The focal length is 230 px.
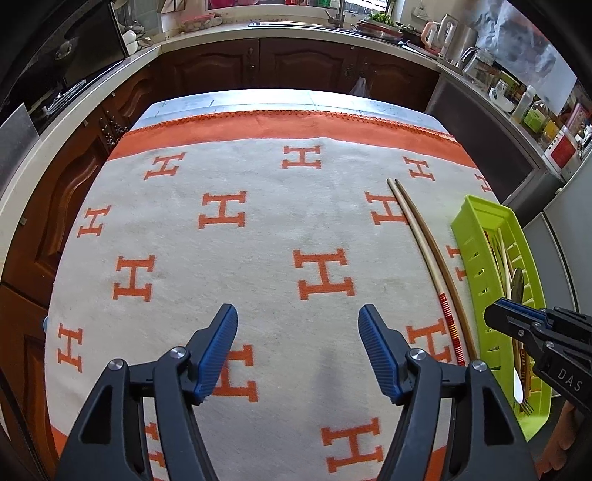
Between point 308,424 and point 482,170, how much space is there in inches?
33.78

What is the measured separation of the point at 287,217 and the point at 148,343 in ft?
0.554

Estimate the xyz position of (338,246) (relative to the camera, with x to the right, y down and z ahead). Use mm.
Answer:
(39, -4, 204)

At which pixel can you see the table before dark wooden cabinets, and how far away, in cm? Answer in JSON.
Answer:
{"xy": [303, 66], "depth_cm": 62.2}

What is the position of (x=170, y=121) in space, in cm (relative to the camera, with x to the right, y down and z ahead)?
(-20.6, -21.4, 29.0)

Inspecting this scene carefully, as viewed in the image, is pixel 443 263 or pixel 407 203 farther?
pixel 407 203

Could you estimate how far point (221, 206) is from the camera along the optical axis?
0.214 meters

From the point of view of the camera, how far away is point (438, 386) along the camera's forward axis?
5.5 centimetres

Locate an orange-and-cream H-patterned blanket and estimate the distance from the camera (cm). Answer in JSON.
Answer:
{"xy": [259, 229], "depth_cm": 20.5}

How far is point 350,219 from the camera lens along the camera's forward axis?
0.219 meters

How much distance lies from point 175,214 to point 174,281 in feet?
0.242

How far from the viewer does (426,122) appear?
38.4cm

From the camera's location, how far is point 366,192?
240mm

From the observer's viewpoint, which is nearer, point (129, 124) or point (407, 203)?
point (407, 203)

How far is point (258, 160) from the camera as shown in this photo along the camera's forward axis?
0.818ft

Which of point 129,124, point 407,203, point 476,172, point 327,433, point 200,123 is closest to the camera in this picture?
point 327,433

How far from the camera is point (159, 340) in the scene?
149 millimetres

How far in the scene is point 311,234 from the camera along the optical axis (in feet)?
0.681

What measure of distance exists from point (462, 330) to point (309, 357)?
0.514ft
